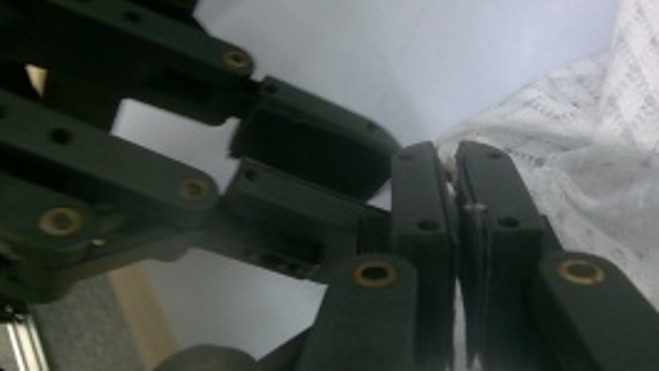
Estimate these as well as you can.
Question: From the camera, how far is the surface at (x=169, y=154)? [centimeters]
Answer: It's about 20.9 cm away.

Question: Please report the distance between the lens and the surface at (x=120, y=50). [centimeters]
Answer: 12.4 cm, roughly.

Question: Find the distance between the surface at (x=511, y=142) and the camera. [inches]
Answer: Its depth is about 4.6 in.

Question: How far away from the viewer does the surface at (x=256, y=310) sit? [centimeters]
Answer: It's about 16.8 cm away.

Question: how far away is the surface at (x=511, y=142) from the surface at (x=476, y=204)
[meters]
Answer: Straight line: 0.046 m.

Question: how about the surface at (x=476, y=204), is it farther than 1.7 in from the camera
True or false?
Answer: True

